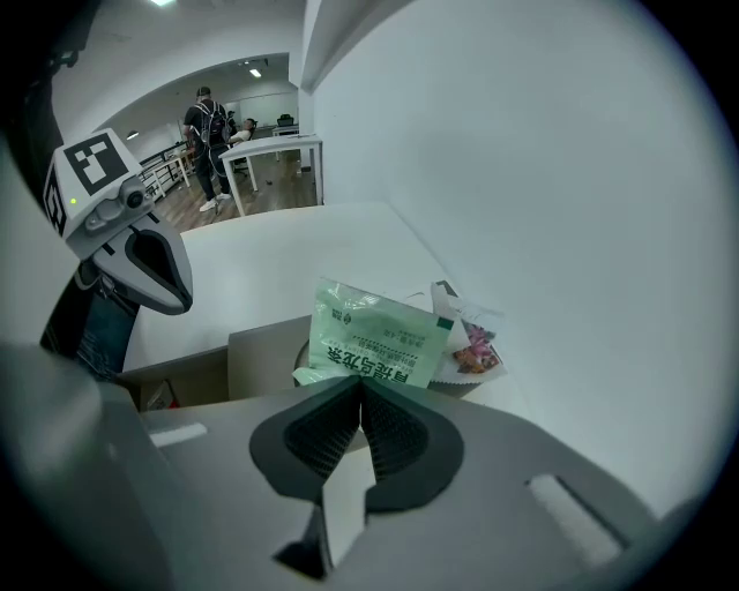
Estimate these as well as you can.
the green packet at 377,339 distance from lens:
11.5 centimeters.
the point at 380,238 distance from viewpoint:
35.1 centimeters.
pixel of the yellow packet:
Yellow packet not visible.
